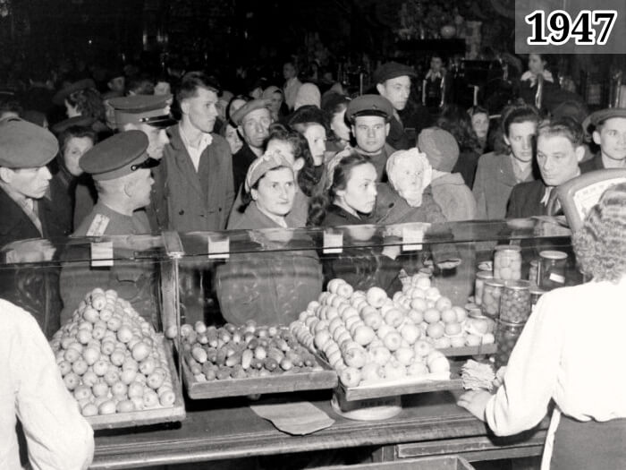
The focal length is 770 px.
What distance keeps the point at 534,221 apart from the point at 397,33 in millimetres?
9986

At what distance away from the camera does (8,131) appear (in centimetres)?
386

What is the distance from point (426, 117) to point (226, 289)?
488 cm

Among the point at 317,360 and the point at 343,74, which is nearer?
the point at 317,360

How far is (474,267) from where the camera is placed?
370 centimetres

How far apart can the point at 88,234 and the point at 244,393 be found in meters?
1.16

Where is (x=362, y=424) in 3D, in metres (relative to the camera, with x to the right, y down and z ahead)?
(0.19, 0.71, 2.85)

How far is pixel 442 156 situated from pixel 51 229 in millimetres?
2290

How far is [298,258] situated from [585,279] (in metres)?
1.22

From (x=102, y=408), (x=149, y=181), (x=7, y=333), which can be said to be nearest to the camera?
(x=7, y=333)

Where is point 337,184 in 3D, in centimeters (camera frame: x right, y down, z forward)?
(12, -25, 378)

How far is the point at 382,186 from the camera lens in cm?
412

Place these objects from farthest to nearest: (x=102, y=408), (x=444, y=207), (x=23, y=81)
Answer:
(x=23, y=81)
(x=444, y=207)
(x=102, y=408)

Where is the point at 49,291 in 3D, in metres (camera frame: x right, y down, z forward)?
(-1.11, 0.24, 3.22)

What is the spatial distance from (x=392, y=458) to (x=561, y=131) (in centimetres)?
224

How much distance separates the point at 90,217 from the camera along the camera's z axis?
3.51m

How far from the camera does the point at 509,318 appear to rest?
3201 mm

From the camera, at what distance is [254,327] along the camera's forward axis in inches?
129

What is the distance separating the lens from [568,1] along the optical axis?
9.55 metres

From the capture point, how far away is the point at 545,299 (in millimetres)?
2393

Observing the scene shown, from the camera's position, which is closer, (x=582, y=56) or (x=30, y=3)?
(x=582, y=56)

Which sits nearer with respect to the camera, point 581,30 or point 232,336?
point 232,336

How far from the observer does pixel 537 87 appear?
9.30 meters
